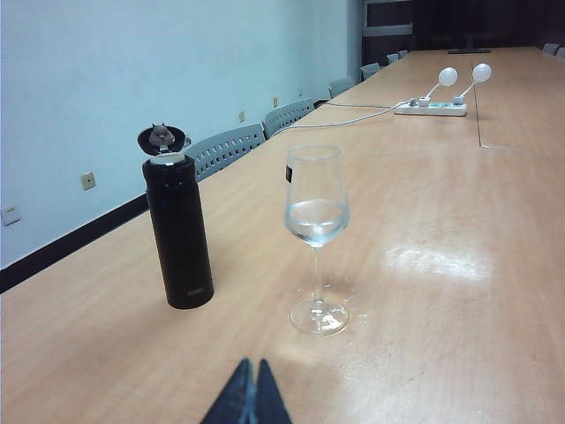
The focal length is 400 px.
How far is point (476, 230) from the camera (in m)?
0.73
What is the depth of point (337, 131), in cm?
149.8
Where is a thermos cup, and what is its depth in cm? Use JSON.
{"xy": [178, 234], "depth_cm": 51.5}
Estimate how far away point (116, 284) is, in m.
0.63
